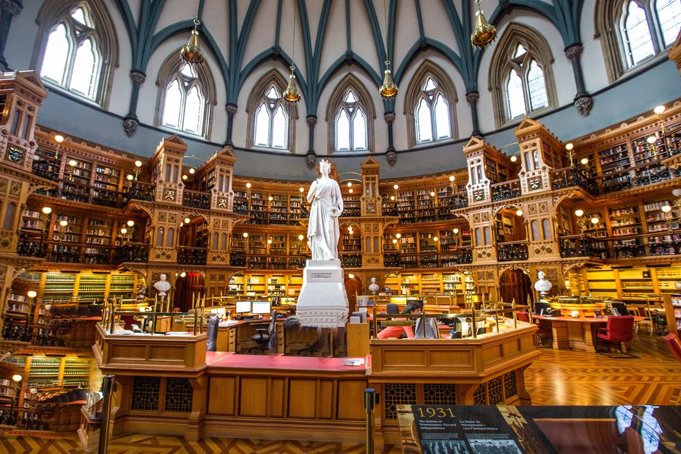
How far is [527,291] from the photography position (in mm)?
15711

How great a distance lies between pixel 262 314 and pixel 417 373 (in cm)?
649

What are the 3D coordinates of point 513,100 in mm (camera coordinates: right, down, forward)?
(8916, -6549, 17809)

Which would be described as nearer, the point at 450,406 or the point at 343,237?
the point at 450,406

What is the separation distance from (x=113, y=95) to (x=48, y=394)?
41.2ft

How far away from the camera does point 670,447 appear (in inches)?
60.1

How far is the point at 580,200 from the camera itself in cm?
1405

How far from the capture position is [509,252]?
14.1m

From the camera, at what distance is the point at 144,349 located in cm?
450

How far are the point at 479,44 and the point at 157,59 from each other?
52.7ft

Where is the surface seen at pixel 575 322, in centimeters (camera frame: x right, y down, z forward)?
(643, 261, 956)

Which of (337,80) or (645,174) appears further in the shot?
(337,80)

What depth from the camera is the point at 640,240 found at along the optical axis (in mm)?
12720

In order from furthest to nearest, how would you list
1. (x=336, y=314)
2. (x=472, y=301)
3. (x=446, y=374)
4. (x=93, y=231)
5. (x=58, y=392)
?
(x=93, y=231) > (x=58, y=392) > (x=336, y=314) > (x=472, y=301) > (x=446, y=374)

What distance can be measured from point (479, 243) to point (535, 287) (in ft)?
11.3

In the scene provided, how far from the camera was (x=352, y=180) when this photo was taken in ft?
65.9

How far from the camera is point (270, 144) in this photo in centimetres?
2064

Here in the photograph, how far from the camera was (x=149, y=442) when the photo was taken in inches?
163

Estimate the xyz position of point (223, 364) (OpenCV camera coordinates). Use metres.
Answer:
(-1.54, 1.81, 4.57)

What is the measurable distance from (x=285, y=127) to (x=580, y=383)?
18.9m

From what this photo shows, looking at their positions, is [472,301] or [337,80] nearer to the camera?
[472,301]

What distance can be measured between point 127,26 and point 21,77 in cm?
787

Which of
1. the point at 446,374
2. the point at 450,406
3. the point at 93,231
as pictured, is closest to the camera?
the point at 450,406
